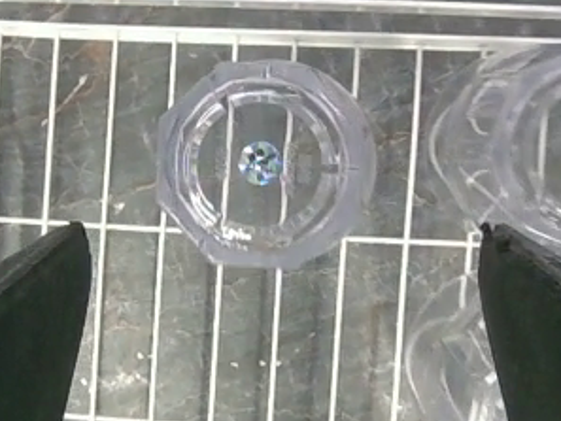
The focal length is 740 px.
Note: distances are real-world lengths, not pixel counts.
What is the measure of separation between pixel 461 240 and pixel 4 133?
0.232 meters

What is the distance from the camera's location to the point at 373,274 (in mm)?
361

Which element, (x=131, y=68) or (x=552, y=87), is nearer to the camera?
(x=552, y=87)

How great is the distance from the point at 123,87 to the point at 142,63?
0.050ft

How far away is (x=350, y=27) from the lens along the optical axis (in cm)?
35.2

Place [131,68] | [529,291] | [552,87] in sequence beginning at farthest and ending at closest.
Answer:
[131,68], [552,87], [529,291]

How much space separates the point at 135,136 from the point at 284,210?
0.158 meters

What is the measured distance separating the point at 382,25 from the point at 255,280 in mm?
138

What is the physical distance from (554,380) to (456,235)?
0.820 ft

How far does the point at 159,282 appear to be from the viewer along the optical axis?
366 mm

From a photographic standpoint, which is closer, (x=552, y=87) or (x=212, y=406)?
(x=552, y=87)

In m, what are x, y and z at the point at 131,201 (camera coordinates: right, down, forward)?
(-0.074, -0.005, 0.366)

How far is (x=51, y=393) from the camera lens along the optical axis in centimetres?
13.0

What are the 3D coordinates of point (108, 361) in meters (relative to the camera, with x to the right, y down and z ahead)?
(-0.085, 0.075, 0.373)

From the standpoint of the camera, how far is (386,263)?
0.360 m

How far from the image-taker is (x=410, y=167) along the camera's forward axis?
0.356m

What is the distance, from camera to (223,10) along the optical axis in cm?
35.6

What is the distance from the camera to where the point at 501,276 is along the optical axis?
0.138 meters

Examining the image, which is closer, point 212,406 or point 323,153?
point 323,153

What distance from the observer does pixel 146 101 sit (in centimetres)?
36.1

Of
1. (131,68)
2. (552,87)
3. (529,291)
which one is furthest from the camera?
(131,68)

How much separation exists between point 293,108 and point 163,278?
169 millimetres

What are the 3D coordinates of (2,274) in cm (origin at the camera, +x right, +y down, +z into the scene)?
(-4.4, 1.0, 11.7)
